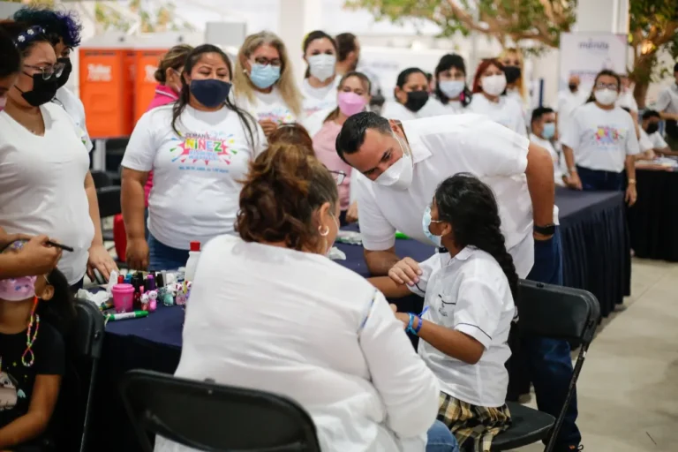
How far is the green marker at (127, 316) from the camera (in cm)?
237.9
